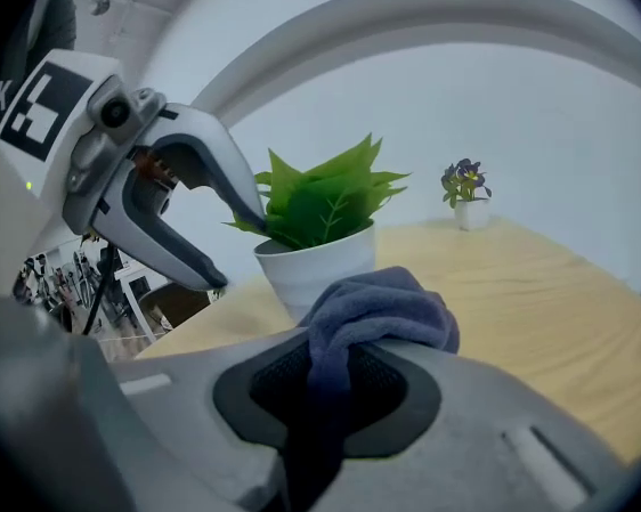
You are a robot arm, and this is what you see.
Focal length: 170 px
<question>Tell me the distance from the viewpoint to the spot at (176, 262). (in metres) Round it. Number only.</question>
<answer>0.09</answer>
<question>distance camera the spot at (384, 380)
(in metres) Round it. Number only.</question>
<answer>0.06</answer>
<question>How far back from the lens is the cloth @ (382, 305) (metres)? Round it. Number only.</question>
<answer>0.09</answer>
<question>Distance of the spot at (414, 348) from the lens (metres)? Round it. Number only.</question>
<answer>0.07</answer>
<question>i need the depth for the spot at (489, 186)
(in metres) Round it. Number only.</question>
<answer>0.34</answer>
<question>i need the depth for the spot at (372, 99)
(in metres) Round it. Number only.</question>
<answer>0.39</answer>
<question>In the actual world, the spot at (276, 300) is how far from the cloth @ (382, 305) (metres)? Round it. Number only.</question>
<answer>0.20</answer>
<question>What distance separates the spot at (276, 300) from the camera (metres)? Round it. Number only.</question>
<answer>0.26</answer>
